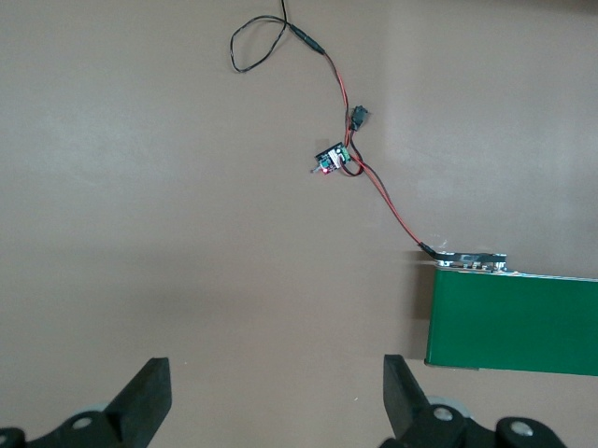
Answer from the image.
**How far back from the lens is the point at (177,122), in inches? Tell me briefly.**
In this image, the depth of the point at (177,122) is roughly 23.4 inches.

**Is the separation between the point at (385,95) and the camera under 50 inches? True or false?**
True

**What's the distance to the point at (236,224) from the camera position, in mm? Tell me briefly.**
The estimated depth of the point at (236,224) from the camera is 609 millimeters.

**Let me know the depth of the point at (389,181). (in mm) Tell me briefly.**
The point at (389,181) sits 602 millimeters from the camera.

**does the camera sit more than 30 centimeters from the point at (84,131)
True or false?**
True

